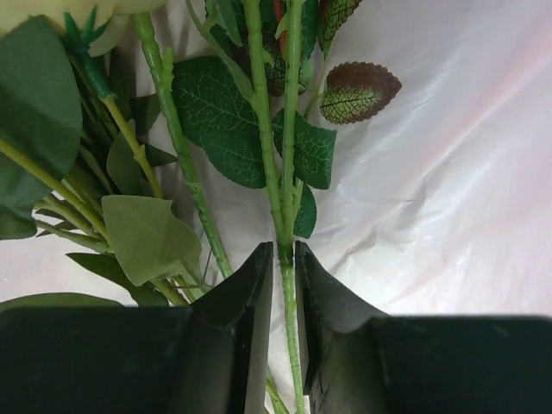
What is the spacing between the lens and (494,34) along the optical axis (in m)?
0.106

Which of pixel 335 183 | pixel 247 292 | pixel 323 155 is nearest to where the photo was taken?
pixel 247 292

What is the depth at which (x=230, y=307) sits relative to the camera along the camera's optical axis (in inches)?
3.12

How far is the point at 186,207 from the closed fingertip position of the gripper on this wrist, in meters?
0.047

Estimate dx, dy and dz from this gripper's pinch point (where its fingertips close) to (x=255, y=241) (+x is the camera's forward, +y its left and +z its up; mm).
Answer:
(10, 13, 3)

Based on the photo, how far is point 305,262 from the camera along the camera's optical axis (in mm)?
115

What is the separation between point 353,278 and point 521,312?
0.294 ft

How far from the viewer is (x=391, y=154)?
0.428ft

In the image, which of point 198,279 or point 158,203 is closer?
point 158,203

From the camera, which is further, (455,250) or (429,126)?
(455,250)

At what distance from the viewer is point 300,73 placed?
109mm

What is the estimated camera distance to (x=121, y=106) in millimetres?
119

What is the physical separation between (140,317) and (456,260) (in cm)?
15.6

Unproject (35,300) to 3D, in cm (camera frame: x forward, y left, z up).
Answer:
(10.7, 7.9, -3.0)

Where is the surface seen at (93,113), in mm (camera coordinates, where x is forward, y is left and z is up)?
(111, 62, 31)

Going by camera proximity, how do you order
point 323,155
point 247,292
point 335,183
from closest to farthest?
1. point 247,292
2. point 323,155
3. point 335,183

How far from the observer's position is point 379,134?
0.126 metres

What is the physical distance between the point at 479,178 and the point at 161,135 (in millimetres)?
128

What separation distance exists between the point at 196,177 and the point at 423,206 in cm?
9.5

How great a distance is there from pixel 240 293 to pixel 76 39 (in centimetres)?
7.4

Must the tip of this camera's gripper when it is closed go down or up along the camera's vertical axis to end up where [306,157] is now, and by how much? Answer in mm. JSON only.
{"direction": "up", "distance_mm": 36}

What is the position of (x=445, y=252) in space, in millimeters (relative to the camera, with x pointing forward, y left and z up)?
(154, -76, -21)

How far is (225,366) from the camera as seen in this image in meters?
0.052

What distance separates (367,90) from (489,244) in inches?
3.72

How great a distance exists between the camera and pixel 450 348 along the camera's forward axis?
1.24 inches

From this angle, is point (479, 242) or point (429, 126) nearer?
point (429, 126)

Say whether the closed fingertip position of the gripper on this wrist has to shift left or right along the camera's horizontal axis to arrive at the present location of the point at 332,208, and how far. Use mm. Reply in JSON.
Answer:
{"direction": "right", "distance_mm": 21}
